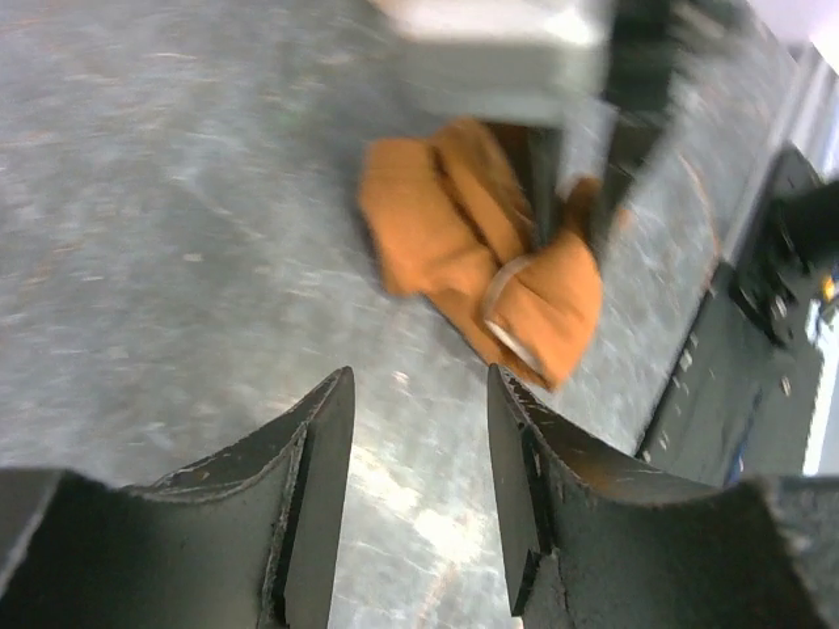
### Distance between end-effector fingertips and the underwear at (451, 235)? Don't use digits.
one hundred five millimetres

